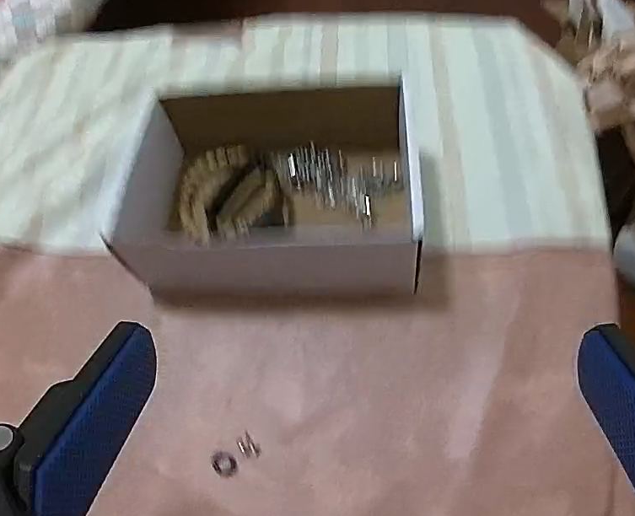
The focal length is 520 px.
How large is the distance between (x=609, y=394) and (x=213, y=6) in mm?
1382

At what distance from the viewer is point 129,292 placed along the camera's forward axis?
350mm

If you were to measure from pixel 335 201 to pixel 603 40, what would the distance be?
0.71m

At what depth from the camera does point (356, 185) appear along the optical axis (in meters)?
0.37

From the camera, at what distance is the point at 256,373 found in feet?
1.02

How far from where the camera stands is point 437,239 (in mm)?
340

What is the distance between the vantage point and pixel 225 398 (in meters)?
0.31

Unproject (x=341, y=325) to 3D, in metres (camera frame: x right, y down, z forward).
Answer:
(0.015, 0.042, 0.320)

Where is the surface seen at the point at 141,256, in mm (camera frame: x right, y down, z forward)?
(-105, 1, 299)

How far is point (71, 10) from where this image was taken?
0.58m

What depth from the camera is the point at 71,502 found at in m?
0.07

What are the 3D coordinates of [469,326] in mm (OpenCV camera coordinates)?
(92, 44, 308)

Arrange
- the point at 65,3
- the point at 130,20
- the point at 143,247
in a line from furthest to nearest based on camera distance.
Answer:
the point at 130,20 > the point at 65,3 > the point at 143,247

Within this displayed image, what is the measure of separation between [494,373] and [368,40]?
1.020 feet

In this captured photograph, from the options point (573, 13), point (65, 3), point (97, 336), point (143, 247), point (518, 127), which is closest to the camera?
point (143, 247)

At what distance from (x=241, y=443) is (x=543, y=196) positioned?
0.26m

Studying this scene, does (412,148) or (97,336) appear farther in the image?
(97,336)

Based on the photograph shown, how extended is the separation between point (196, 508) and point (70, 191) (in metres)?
0.26

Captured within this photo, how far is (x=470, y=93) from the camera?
0.39 meters

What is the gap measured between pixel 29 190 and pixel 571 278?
0.43m

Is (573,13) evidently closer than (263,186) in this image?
No

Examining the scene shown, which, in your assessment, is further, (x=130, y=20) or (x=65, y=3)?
(x=130, y=20)

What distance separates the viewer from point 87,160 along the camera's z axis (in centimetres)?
40.4
